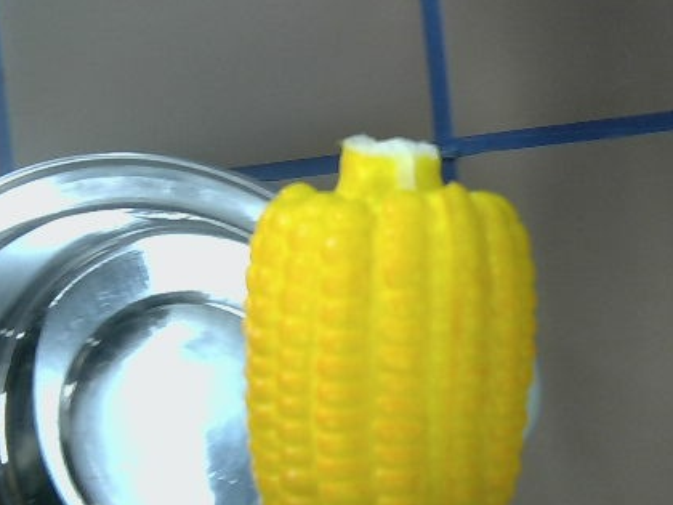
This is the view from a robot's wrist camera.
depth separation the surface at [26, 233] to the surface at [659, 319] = 73 millimetres
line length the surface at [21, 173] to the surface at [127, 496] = 177 millimetres
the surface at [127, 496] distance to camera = 373 millimetres
